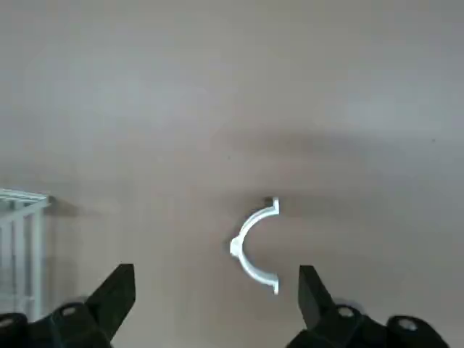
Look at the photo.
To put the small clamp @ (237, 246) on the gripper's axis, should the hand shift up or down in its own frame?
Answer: down
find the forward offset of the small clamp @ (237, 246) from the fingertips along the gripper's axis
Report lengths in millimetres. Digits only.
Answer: 260
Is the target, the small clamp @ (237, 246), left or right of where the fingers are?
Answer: right
